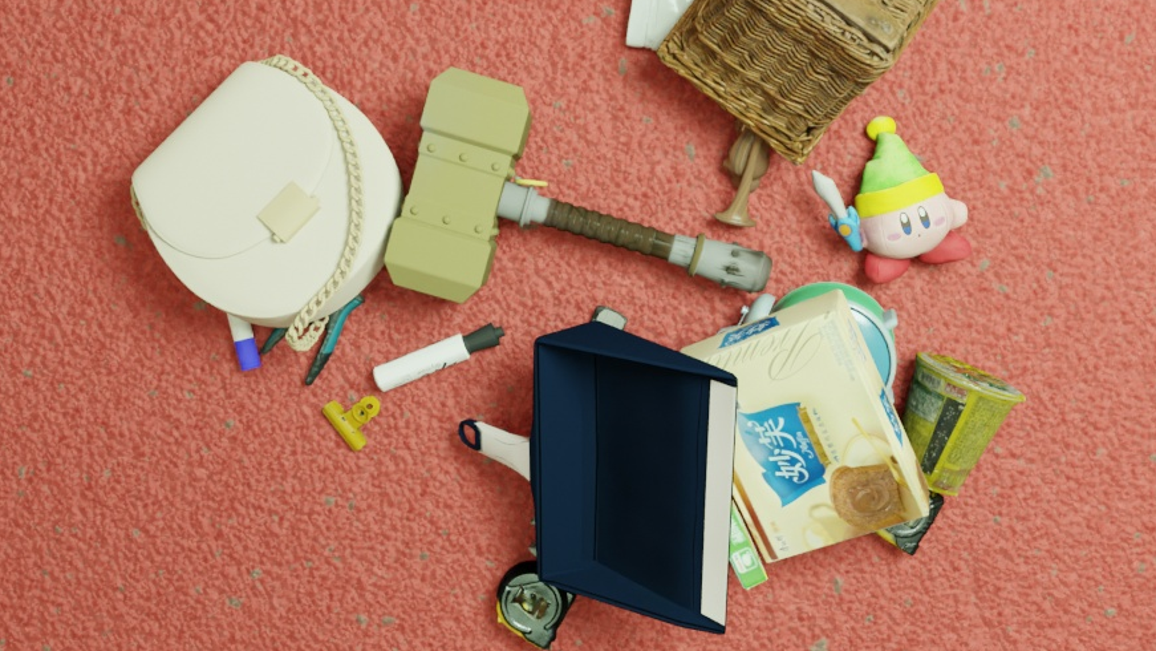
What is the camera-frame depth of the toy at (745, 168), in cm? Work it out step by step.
Edges: (748, 127), (726, 224)
Actual size parallel to the image plane ≈ 8.9 cm
Apparent size = √((748 - 726)² + (224 - 127)²) = 99 px
Focal length ≈ 1220 px
Distance from the camera = focal length × actual size / apparent size = 1220 × 8.9 / 99 = 109.7 cm
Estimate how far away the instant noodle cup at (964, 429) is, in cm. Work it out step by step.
Edges: (1006, 382), (929, 488)
Actual size parallel to the image plane ≈ 11.9 cm
Apparent size = √((1006 - 929)² + (488 - 382)²) = 131 px
Distance from the camera = focal length × actual size / apparent size = 1220 × 11.9 / 131 = 110.8 cm
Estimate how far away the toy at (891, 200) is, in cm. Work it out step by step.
Edges: (865, 127), (970, 252)
Actual size parallel to the image plane ≈ 14.6 cm
Apparent size = √((970 - 865)² + (252 - 127)²) = 163 px
Distance from the camera = focal length × actual size / apparent size = 1220 × 14.6 / 163 = 109.3 cm
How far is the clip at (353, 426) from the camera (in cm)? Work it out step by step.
Edges: (321, 411), (379, 411)
Actual size parallel to the image plane ≈ 5.4 cm
Apparent size = 379 - 321 = 58 px
Distance from the camera = focal length × actual size / apparent size = 1220 × 5.4 / 58 = 113.6 cm
